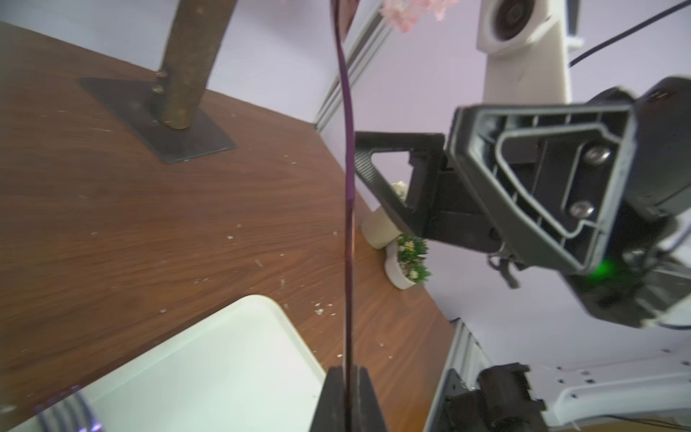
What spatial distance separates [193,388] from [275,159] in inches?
17.94

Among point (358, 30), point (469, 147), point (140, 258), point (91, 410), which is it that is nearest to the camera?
point (469, 147)

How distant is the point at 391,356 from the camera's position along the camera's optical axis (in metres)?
0.439

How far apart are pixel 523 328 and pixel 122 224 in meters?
0.867

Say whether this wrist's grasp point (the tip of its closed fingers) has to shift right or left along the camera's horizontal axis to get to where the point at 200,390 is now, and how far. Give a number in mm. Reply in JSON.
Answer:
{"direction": "left", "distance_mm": 140}

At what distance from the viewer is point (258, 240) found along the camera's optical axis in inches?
15.75

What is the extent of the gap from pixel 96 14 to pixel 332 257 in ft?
1.670

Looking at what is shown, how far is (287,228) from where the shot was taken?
46.3 cm

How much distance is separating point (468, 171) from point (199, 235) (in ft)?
1.135

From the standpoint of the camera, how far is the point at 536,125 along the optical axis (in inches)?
3.69

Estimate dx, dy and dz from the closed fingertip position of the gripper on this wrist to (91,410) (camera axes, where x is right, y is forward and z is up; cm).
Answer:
(-18.6, 8.1, -6.9)

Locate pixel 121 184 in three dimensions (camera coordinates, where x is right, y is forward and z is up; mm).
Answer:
(-277, 300, 59)

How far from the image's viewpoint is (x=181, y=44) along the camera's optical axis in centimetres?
32.1

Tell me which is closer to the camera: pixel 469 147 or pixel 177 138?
pixel 469 147

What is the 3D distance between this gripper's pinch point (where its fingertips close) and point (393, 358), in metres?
0.387

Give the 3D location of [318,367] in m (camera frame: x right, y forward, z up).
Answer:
(-0.036, 0.322, -0.165)

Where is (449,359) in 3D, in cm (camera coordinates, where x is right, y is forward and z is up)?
(23.7, 55.7, -26.7)

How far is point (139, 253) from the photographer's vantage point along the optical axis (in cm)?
26.9

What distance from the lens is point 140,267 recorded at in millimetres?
261

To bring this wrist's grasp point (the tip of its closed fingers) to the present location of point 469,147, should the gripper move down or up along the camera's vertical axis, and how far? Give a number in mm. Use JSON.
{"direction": "up", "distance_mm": 79}

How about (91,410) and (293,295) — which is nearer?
(91,410)

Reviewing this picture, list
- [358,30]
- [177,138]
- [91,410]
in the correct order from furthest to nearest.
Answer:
[358,30] → [177,138] → [91,410]

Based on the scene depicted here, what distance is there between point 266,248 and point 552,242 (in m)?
0.371

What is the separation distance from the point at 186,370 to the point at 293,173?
0.450m

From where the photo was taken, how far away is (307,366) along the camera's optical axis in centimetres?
32.2

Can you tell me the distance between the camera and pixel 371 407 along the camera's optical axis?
0.070 metres

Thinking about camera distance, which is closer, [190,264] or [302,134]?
[190,264]
